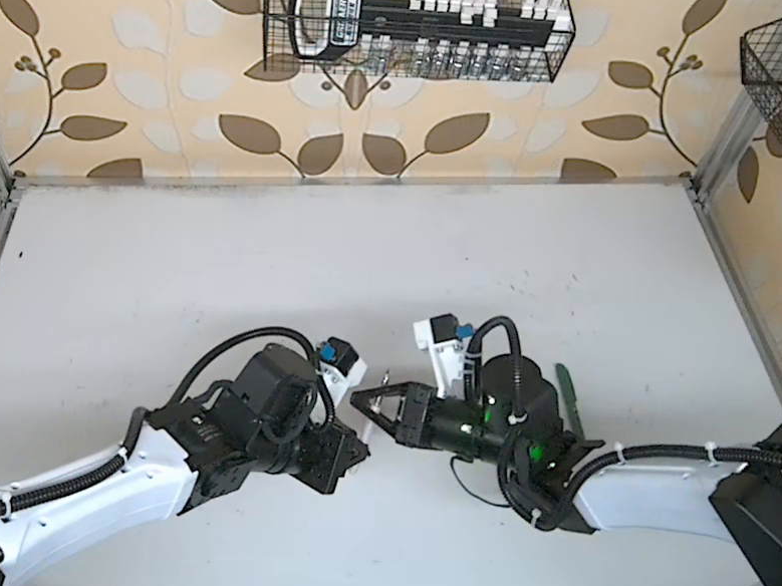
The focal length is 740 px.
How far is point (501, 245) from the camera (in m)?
1.207
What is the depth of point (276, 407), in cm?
66.1
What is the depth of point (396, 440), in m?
0.763
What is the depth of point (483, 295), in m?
1.078
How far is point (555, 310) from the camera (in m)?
1.070
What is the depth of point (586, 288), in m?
1.094
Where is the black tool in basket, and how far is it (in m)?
(330, 18), 0.854 m
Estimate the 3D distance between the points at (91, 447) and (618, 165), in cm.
100.8
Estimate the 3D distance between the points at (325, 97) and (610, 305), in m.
0.521
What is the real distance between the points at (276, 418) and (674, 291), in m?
0.718
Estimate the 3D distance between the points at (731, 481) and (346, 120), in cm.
78.8
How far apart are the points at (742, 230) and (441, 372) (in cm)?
70.5
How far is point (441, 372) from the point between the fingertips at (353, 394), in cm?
11.1
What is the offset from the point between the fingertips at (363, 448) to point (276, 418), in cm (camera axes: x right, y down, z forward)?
-9.1, -6.7, -15.8
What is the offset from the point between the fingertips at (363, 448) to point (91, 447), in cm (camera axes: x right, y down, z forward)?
-22.7, -6.8, -25.9
